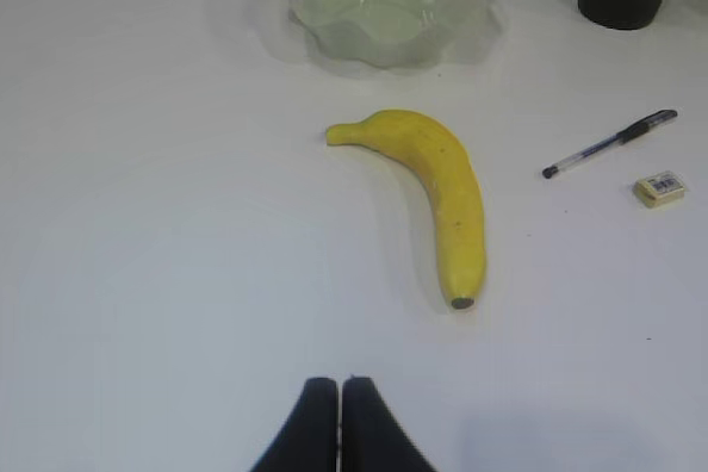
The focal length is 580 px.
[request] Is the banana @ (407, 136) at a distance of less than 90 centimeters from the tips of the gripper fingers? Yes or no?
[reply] yes
